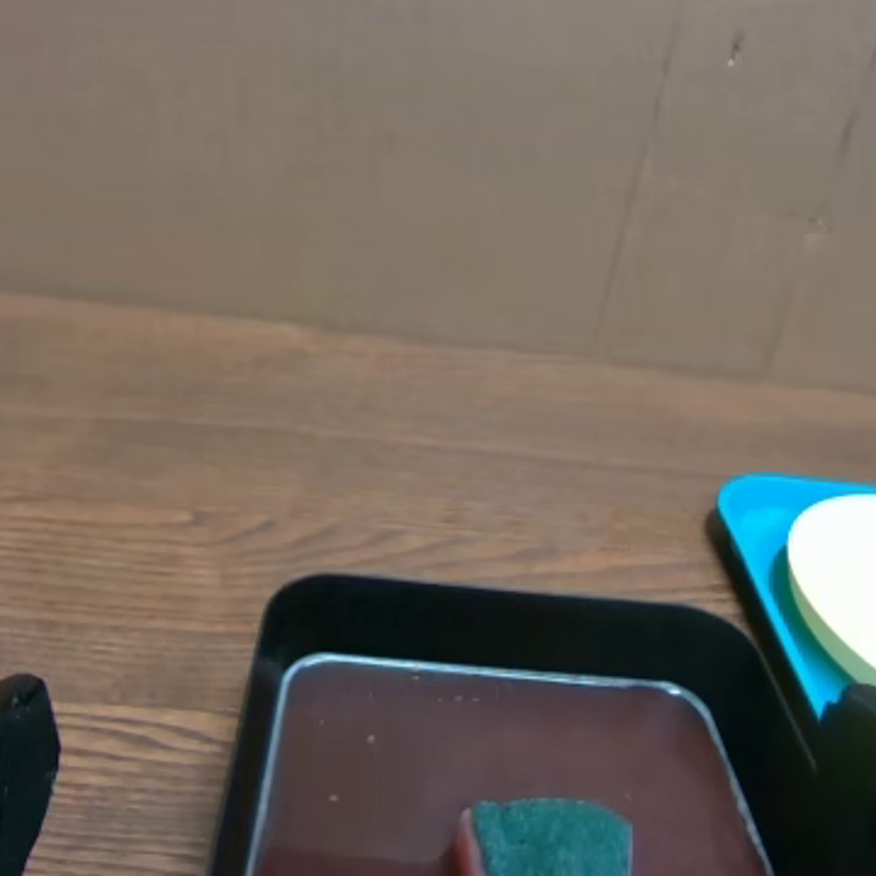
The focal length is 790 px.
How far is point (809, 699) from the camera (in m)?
0.33
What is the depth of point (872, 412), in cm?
62.6
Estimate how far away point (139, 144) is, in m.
0.55
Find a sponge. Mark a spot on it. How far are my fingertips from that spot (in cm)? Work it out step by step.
Where the fingertips would meet: at (434, 719), depth ≈ 9.5 cm
Sponge: at (531, 838), depth ≈ 23.3 cm
Ahead = object depth - fingertip depth = 23.3 - 9.5 = 13.8 cm
Right of the fingertips ≈ 2.8 cm
Down from the fingertips ≈ 8.4 cm
Straight-line distance = sqrt(ahead^2 + right^2 + down^2) = sqrt(13.8^2 + 2.8^2 + 8.4^2) = 16.4 cm
